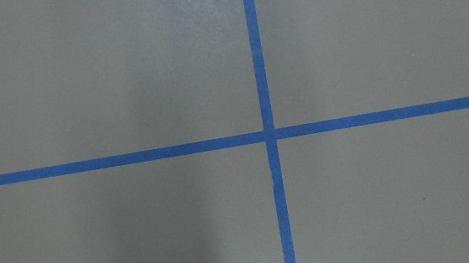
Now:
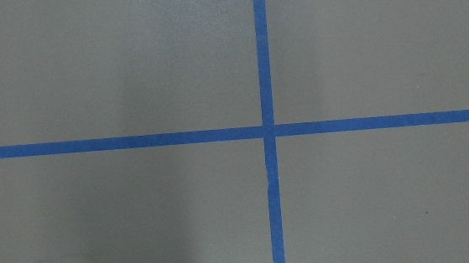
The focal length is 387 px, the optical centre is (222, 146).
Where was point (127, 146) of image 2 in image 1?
[143, 159]
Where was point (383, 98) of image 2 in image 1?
[374, 96]
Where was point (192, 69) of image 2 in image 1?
[196, 85]
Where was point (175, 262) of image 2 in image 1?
[194, 262]
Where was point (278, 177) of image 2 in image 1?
[282, 177]
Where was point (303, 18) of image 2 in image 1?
[292, 30]
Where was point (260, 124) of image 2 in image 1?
[261, 129]
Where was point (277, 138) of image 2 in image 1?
[278, 141]
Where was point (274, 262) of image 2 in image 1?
[285, 256]
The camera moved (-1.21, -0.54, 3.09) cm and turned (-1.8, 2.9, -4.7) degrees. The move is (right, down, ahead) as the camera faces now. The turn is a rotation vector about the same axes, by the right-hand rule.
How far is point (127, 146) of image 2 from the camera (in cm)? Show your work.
Match in image 1: (143, 159)
Lens distortion: small
With the camera's turn undone = (143, 159) rotated by (1.8, -2.9, 4.7) degrees = (122, 140)
Shift in y = 140 − 146 = -6 px, too small to triangulate
Depth by eye ≈ 32.5 cm
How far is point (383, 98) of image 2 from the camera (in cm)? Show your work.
Match in image 1: (374, 96)
Lens distortion: small
With the camera's turn undone = (374, 96) rotated by (1.8, -2.9, 4.7) degrees = (356, 96)
Shift in x = 356 − 383 = -27 px
Pixels from centre = 356 − 222 = 134 px
Depth = (focal length × move right − pixels from centre × move ahead) / shift = (387 × (-1.21) − 134 × 3.09) / (-27) = (-468.27 − 414.06) / (-27) = -882.33 / (-27) = 32.7 cm
